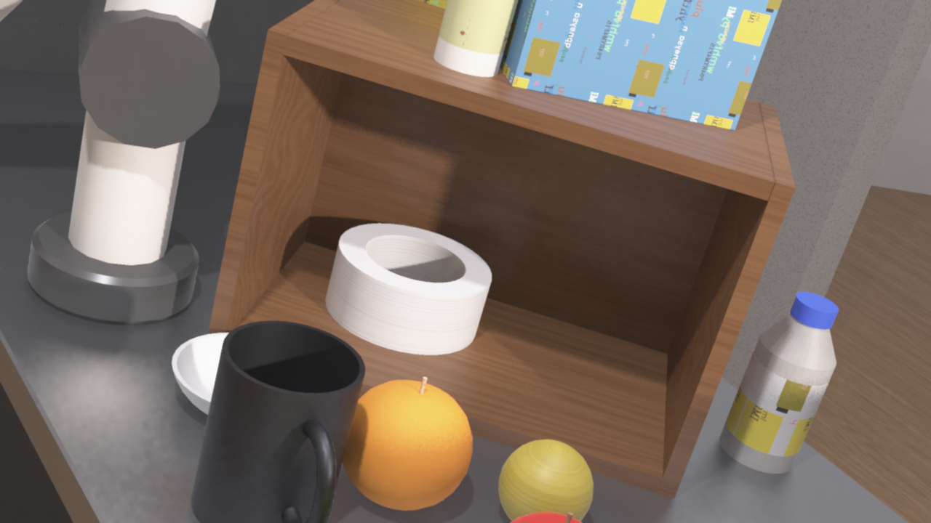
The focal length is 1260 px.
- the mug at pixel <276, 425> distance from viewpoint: 64.7 centimetres.
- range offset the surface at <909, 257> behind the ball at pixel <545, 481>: 381.6 centimetres.
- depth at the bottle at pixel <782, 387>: 87.3 centimetres.
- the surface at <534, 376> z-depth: 91.5 centimetres.
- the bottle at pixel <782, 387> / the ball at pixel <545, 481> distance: 22.9 centimetres.
